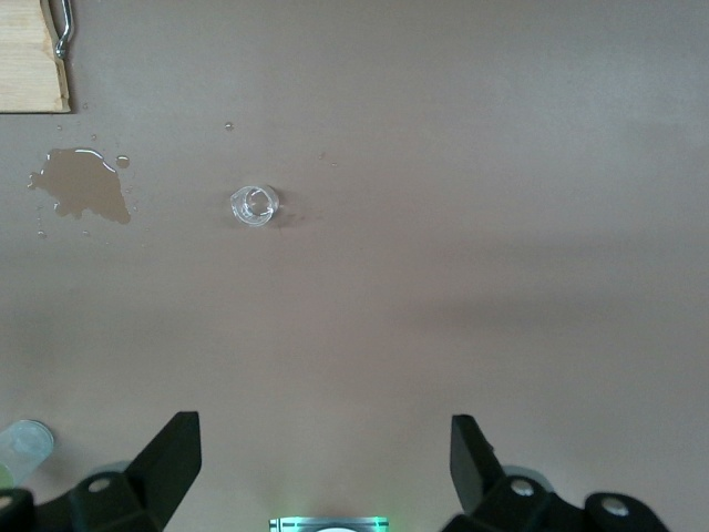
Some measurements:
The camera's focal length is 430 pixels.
I'm about to grab the cup. How wide is it, in cm? -> 6.2
Report the depth value at the cup. (in cm) -> 57.2
